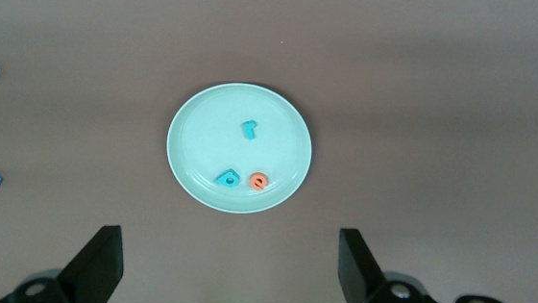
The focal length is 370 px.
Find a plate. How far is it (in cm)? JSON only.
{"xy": [235, 131], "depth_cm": 52.3}
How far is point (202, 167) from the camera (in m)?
0.544
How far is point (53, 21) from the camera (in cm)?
48.6
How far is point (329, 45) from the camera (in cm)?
47.6
